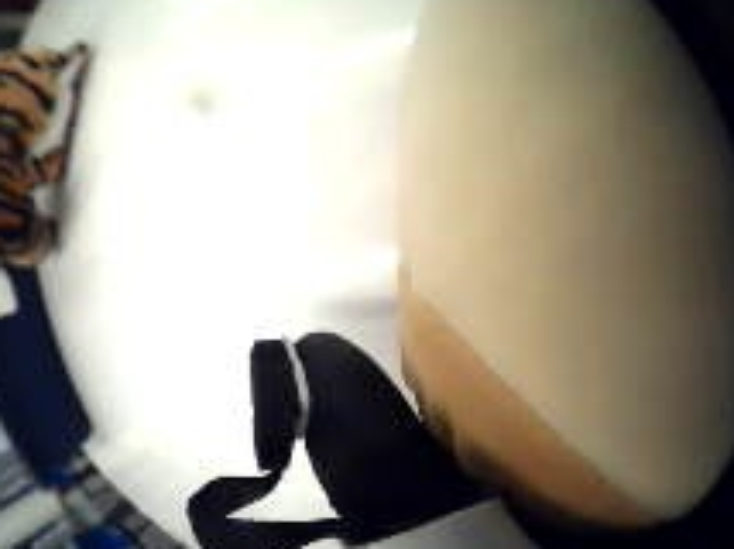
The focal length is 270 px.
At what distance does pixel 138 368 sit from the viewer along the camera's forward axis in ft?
0.407

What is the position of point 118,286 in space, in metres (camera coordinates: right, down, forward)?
(-0.146, 0.008, 0.112)

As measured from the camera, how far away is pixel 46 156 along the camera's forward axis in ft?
0.250

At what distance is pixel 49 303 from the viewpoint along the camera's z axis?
0.437ft

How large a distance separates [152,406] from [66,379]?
160 mm

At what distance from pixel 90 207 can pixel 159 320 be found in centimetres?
9.4

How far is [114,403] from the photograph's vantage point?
0.465ft

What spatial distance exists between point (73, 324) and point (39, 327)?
6.7 centimetres

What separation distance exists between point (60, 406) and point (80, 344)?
0.100 metres

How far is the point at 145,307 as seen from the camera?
0.367ft

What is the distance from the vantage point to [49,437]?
0.107 m

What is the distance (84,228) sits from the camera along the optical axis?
10.7cm

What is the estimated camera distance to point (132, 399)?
0.443ft

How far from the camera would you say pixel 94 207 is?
102mm

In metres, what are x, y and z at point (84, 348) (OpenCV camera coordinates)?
(-0.233, 0.070, 0.134)

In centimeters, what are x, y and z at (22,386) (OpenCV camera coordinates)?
(-30.5, 11.8, 9.1)
